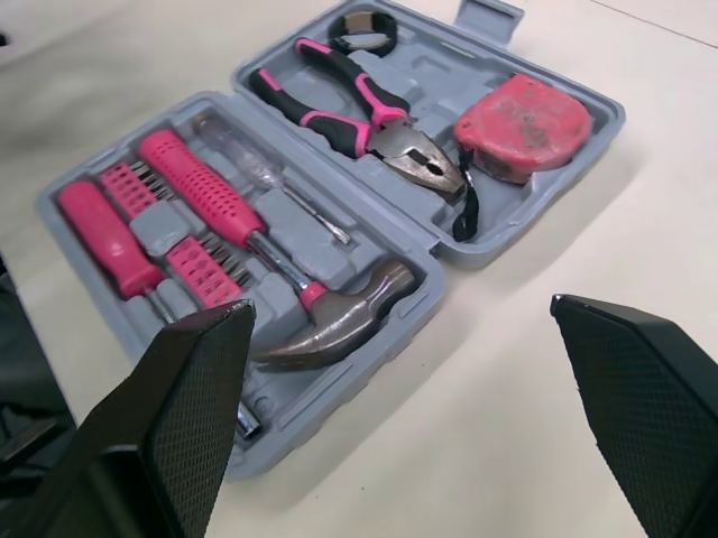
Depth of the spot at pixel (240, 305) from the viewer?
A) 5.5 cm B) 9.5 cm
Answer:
B) 9.5 cm
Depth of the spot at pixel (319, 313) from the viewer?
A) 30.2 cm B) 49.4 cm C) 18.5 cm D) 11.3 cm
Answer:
C) 18.5 cm
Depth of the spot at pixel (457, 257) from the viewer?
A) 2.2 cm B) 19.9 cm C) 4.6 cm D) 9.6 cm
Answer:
B) 19.9 cm
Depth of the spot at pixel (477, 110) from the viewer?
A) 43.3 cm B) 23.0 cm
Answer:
B) 23.0 cm
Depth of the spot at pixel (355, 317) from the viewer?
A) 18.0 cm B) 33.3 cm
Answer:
A) 18.0 cm
